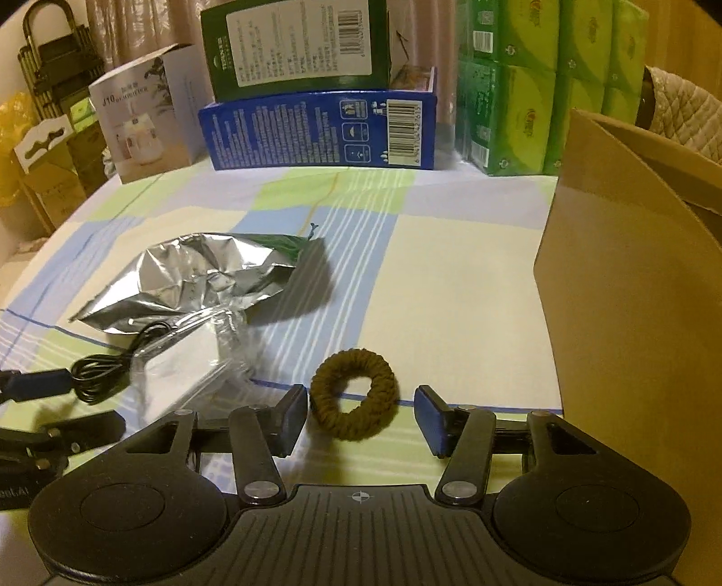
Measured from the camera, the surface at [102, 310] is 7.2 inches away.
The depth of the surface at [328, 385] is 6.7 inches.
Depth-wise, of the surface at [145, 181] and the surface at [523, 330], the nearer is the surface at [523, 330].
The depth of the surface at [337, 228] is 10.9 inches.
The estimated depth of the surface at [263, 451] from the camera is 2.8 inches.
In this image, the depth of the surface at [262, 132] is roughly 13.2 inches.
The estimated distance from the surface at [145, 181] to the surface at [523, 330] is 20.1 inches.
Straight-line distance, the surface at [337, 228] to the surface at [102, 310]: 7.7 inches.
